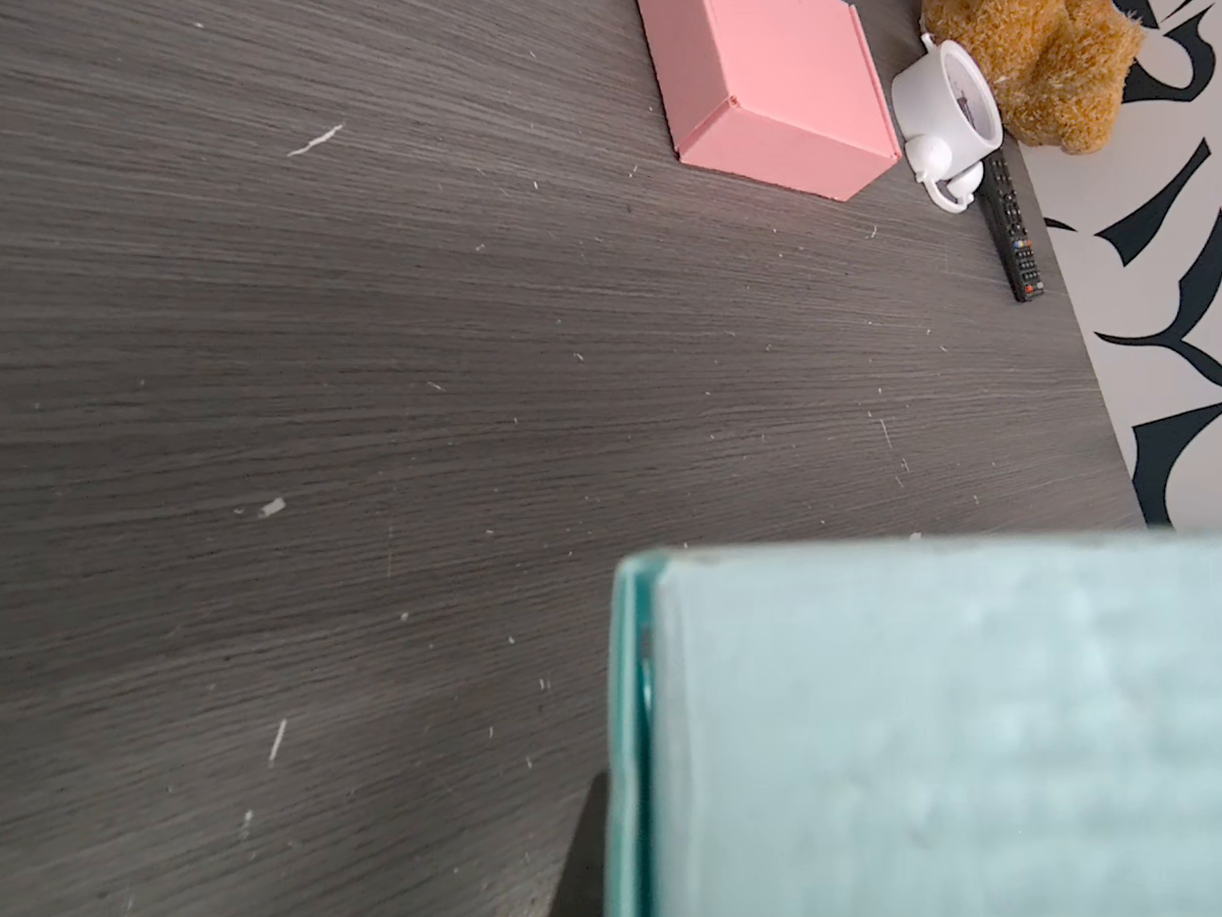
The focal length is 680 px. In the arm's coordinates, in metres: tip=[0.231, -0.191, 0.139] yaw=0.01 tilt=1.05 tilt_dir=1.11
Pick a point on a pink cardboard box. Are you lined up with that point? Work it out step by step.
Pink cardboard box: at (777, 110)
Going straight down, the gripper lands at: (363, 784)
Gap right in the picture ~ 0.140 m
Gap up in the picture ~ 0.276 m
Picture right, in the arm's axes = (cos(yaw), sin(yaw)) = (cos(0.01), sin(0.01)) = (1.000, 0.010)
Picture up, in the arm's axes = (-sin(yaw), cos(yaw)) = (-0.010, 1.000)
Move = gap right * picture right + gap up * picture up = 0.140 * (1.000, 0.010) + 0.276 * (-0.010, 1.000) = (0.137, 0.277) m
Goal = tip + move = (0.231, -0.191) + (0.137, 0.277) = (0.368, 0.086) m
Distance to move = sqrt(0.137**2 + 0.277**2) = 0.309 m
Lined up (within 0.02 m)? 0.309 >= 0.02, so no
